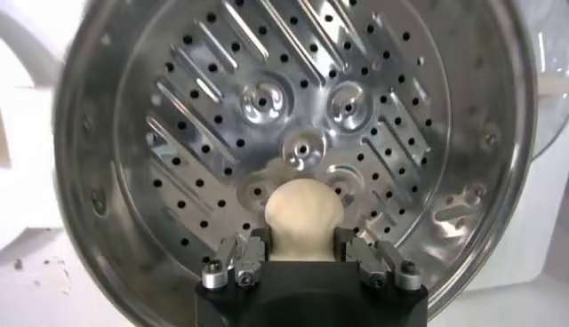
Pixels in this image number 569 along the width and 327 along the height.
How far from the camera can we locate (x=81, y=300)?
0.38 m

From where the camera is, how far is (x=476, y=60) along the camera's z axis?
219 millimetres

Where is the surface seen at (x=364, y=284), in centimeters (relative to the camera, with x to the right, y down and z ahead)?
(3.8, 6.0, 14.4)

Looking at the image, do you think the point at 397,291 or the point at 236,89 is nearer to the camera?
the point at 397,291

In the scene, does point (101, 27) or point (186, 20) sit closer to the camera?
point (101, 27)

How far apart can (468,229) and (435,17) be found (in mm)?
171

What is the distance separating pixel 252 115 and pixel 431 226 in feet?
0.63

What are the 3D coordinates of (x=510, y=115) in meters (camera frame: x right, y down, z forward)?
(0.163, -0.036, 0.211)

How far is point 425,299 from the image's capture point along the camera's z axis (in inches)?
5.37

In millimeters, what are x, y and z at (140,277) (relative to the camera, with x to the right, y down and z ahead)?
(-94, 72, 184)

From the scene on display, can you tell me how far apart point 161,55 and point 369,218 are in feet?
0.72

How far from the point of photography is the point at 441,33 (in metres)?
0.23

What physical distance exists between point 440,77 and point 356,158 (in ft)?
0.33

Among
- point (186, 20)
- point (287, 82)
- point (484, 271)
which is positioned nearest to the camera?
point (186, 20)

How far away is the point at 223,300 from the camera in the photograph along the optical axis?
0.13 m

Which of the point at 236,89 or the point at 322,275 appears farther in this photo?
the point at 236,89

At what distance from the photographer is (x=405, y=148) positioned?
265 millimetres

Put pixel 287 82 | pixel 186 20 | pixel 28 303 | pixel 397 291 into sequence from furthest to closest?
pixel 28 303
pixel 287 82
pixel 186 20
pixel 397 291

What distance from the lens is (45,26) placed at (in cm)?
29.3

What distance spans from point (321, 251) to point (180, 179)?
120 millimetres

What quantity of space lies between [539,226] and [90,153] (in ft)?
2.29

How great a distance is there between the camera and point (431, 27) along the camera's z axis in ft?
0.76

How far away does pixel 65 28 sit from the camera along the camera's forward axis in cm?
29.8
